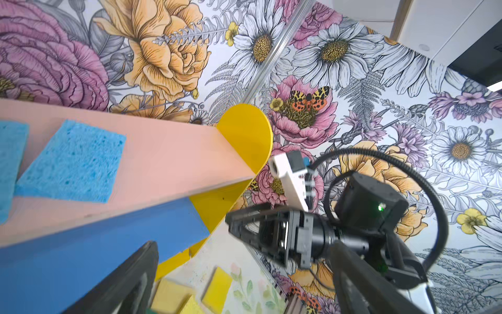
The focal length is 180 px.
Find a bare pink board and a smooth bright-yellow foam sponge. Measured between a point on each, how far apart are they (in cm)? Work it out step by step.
Bare pink board: pixel (180, 160), depth ≈ 35.1 cm
Smooth bright-yellow foam sponge: pixel (215, 297), depth ≈ 57.7 cm
Gap across the image ≈ 43.0 cm
Depth gap = 57.7 − 35.1 = 22.6 cm
Total distance = √(gap across the image² + depth gap²) = √(43.0² + 22.6²) = 48.6 cm
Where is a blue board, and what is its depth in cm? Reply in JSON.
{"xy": [53, 267], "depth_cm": 33.3}
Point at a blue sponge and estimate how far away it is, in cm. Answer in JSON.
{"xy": [72, 172], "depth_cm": 20.4}
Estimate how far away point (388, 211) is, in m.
0.22
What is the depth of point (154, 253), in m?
0.09
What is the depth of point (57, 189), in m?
0.18
